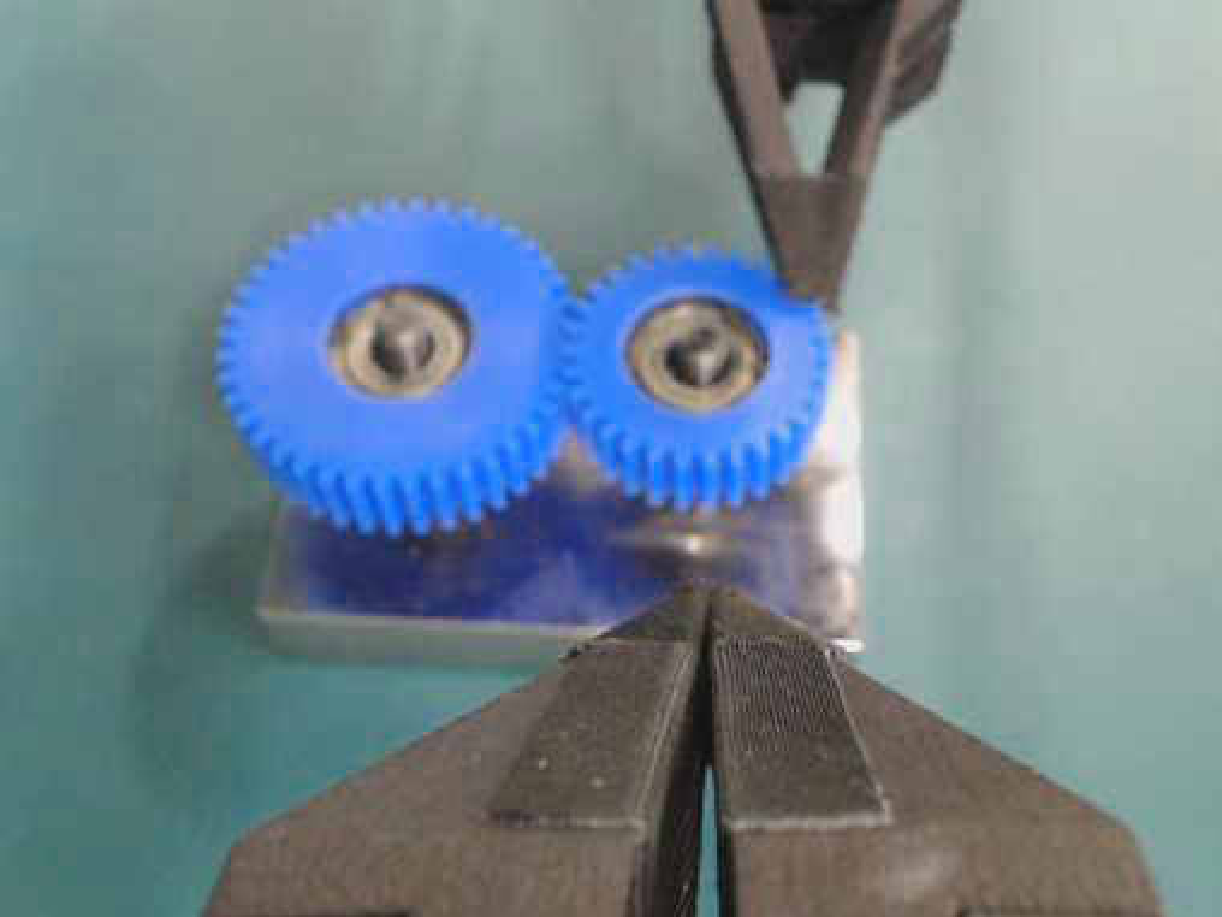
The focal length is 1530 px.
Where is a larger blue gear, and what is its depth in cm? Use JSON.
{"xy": [376, 463], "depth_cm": 32.4}
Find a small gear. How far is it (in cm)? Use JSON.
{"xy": [691, 362], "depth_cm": 33.6}
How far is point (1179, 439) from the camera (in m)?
0.429
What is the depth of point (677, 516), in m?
0.384
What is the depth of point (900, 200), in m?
0.466
